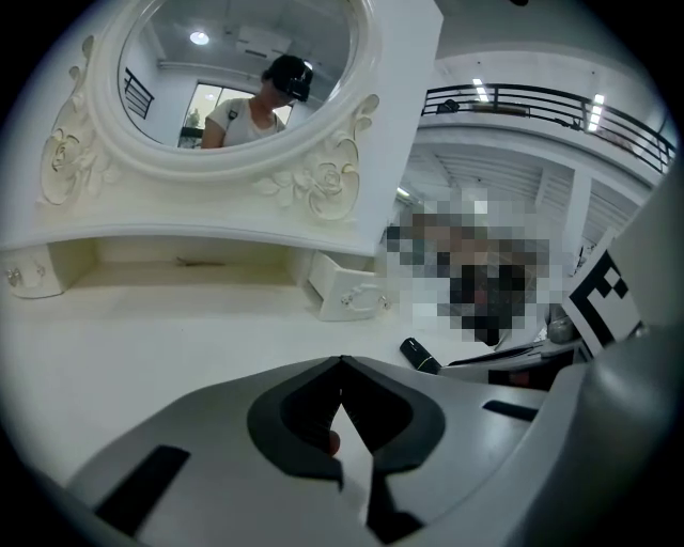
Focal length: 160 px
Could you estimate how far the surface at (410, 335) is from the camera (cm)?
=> 22.8 cm.
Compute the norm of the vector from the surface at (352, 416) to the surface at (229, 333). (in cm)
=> 13.7 cm.
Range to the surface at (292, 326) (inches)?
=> 7.2 in.
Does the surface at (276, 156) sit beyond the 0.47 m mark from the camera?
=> No.
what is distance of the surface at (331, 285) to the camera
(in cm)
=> 18.4 cm.
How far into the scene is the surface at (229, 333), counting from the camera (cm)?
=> 14.2 cm.
